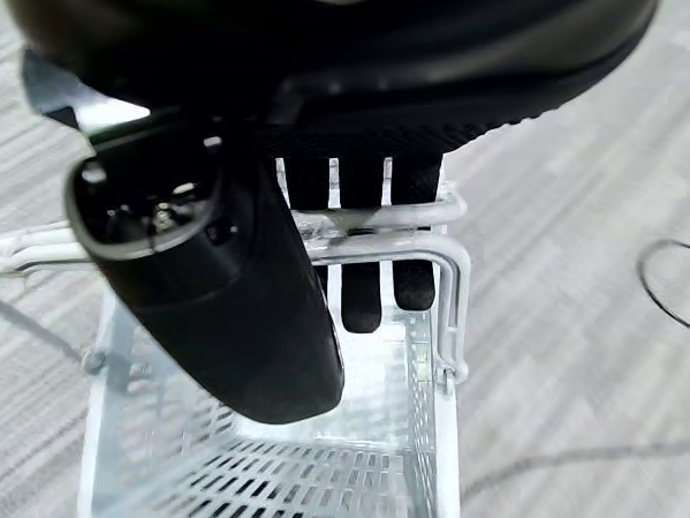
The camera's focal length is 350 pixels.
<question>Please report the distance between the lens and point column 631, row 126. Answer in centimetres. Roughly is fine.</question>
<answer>About 88 cm.</answer>
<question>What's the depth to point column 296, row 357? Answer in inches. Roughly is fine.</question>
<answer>About 3 in.</answer>
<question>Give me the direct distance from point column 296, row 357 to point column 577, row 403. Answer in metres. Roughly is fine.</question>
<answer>About 0.70 m.</answer>
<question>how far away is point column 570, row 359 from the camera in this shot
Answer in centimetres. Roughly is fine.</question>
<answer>About 63 cm.</answer>
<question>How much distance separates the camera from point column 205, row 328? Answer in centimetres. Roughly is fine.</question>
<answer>About 6 cm.</answer>
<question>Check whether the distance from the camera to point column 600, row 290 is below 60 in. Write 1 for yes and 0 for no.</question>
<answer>1</answer>
